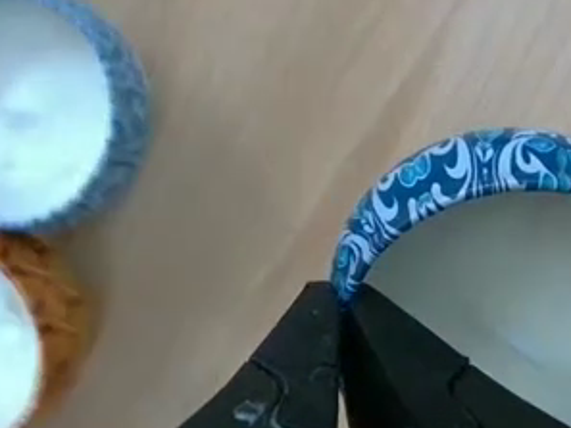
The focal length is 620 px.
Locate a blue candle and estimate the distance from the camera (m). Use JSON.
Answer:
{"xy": [18, 108], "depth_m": 0.150}

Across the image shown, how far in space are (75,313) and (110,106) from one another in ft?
0.198

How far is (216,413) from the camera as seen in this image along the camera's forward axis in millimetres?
64

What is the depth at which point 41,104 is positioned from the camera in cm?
14.8

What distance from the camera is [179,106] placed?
0.179m

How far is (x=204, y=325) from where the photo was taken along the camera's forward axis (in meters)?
0.185

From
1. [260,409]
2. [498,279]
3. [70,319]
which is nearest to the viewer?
[260,409]

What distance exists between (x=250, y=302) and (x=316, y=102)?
6.1 centimetres

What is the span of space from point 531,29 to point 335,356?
0.132m

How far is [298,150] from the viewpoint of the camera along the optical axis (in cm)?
17.8

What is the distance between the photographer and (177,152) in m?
0.180

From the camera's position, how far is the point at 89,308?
183 millimetres

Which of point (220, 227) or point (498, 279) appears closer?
point (498, 279)

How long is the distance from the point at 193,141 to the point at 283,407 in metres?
0.126

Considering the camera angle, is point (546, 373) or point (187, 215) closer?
point (546, 373)

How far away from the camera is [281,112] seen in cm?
17.8

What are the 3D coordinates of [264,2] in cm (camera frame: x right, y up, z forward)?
(-0.6, 6.0, 17.5)

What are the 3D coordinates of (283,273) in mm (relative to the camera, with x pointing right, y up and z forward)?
(-1, -17, 182)
